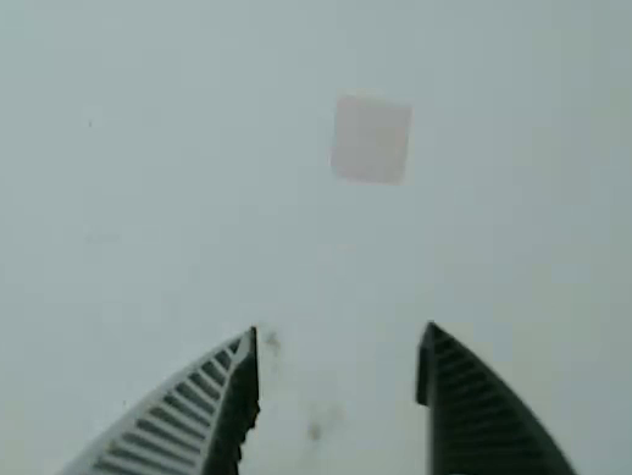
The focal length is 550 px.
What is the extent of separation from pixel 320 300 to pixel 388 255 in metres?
0.052

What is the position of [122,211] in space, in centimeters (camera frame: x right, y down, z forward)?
(-10.6, -1.4, 30.4)

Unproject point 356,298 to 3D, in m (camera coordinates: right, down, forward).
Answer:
(0.026, 0.038, 0.343)

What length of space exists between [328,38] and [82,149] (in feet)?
0.497

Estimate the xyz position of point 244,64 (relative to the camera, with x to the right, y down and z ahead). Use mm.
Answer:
(-40, -97, 313)

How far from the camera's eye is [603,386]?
0.399 meters

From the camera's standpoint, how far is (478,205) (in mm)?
359

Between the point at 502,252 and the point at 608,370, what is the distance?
0.418ft

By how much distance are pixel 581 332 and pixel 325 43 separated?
265mm

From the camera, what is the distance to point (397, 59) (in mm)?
335

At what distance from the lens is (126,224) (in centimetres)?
30.5

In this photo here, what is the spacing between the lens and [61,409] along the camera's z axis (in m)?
0.306

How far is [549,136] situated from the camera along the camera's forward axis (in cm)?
36.7

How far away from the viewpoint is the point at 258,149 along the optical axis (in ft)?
1.046

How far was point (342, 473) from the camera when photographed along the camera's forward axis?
0.351m

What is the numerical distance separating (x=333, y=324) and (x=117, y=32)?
8.04 inches

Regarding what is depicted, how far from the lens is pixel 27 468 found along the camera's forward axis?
0.304m

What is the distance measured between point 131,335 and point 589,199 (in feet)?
1.020
